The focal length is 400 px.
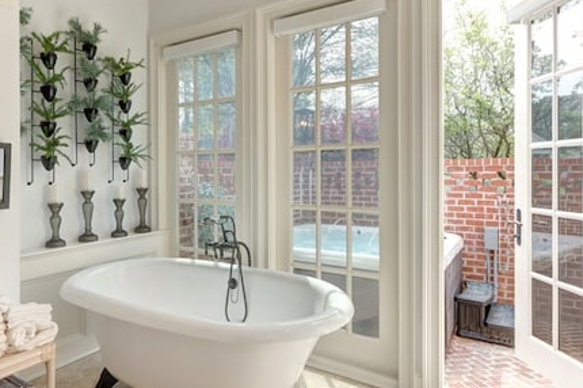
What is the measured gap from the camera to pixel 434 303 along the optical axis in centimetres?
214

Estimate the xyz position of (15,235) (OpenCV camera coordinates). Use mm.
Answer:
(-1245, 186, 1713)

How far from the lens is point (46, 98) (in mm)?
2261

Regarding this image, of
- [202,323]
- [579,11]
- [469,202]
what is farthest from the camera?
[469,202]

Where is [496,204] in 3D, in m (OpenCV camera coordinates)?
(1.80, 0.08, 3.83)

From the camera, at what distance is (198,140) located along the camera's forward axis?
298 centimetres

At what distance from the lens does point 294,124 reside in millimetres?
2609

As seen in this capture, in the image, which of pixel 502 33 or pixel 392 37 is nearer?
pixel 392 37

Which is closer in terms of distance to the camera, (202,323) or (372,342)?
(202,323)

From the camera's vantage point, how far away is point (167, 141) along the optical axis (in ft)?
10.1

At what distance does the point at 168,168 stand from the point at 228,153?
1.89 feet

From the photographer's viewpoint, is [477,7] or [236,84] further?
[477,7]

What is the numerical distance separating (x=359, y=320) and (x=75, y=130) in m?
2.15

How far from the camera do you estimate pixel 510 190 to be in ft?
12.5

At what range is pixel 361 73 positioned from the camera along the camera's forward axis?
2365 mm

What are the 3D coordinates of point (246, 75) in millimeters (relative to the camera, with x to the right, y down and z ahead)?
(-308, -783, 2616)

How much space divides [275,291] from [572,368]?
1517mm

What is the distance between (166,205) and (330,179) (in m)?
1.37

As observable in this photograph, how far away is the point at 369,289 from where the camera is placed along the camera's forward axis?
2.41 metres

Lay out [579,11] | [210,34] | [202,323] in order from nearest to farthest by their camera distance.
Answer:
[202,323] → [579,11] → [210,34]

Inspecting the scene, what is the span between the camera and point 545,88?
2350 millimetres

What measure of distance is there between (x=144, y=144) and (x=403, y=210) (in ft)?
6.46

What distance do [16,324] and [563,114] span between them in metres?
2.68
